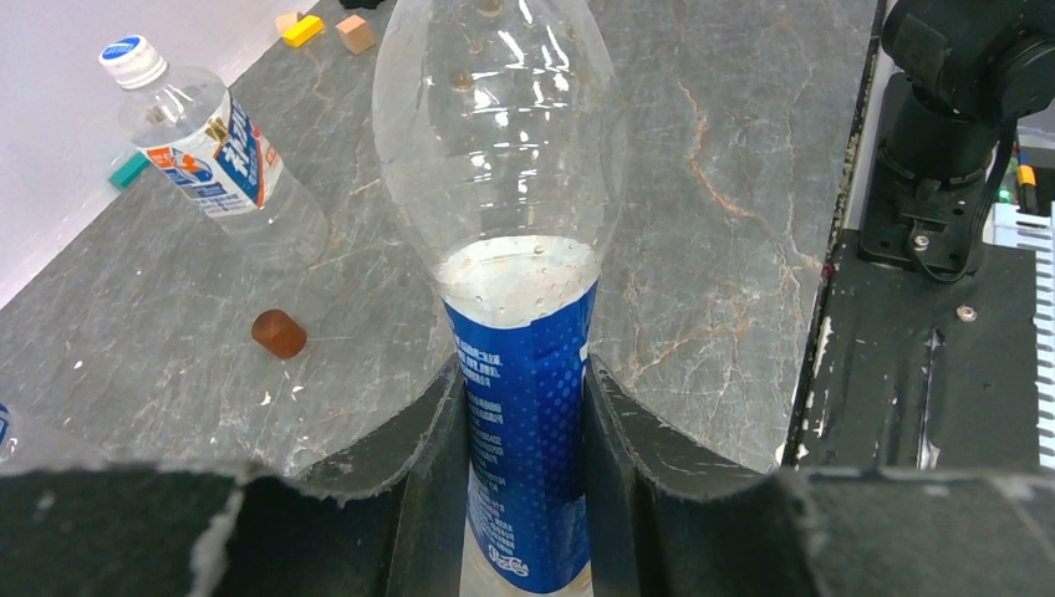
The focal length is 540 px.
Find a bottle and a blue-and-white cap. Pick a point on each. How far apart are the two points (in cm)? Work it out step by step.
Bottle: at (188, 124), depth ≈ 34.7 cm
Blue-and-white cap: at (133, 62), depth ≈ 32.4 cm
Offset across the image ≈ 3.6 cm
Depth offset = 34.7 − 32.4 = 2.3 cm
Total distance = √(offset across the image² + depth offset²) = √(3.6² + 2.3²) = 4.3 cm
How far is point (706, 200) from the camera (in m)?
0.422
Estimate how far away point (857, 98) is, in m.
0.451
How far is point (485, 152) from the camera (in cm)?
10.3
